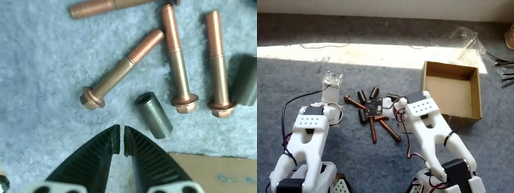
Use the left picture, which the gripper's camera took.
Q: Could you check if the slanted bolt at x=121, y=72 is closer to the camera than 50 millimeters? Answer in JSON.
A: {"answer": false}
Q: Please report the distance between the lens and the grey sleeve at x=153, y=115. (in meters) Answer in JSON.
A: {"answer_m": 0.133}
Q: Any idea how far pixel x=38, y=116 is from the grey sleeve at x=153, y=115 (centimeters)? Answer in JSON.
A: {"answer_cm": 9.3}
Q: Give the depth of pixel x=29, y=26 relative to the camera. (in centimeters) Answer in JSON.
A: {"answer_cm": 12.1}
